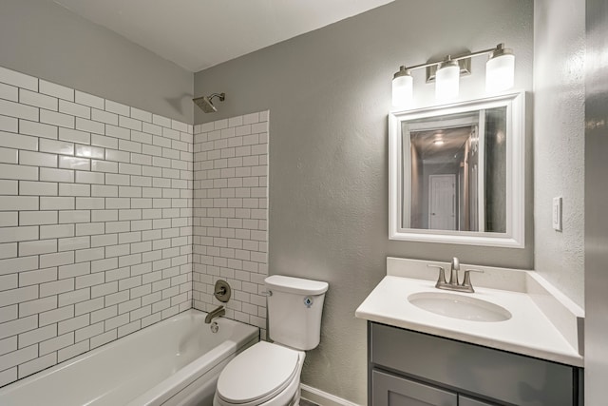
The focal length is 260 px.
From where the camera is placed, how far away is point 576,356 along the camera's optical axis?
73cm

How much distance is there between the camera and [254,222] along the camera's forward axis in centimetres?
198

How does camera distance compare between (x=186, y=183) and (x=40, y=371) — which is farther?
(x=186, y=183)

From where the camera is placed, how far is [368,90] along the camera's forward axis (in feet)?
5.20

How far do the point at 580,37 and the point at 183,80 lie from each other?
2.44 metres

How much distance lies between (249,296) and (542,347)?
1.68 metres

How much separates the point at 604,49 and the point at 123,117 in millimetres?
2253

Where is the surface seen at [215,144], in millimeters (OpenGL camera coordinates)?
(-735, 488, -2184)

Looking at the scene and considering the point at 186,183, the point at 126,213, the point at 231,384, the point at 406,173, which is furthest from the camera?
the point at 186,183

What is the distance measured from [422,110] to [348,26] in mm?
744

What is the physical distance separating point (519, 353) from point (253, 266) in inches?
62.0

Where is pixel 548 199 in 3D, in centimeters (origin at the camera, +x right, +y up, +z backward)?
(97, 1, -104)

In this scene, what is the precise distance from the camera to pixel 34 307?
1.43m

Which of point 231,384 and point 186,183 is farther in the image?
point 186,183

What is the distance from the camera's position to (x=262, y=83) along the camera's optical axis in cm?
197

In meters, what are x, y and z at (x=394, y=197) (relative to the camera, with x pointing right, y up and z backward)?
(0.51, 0.03, -1.49)

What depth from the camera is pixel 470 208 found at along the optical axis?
133 centimetres

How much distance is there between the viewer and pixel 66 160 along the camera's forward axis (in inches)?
60.9

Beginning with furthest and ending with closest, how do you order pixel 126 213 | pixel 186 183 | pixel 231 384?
pixel 186 183, pixel 126 213, pixel 231 384

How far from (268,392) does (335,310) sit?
627 millimetres

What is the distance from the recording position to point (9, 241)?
134cm

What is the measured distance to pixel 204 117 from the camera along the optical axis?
2.27m

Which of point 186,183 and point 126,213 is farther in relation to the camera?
point 186,183
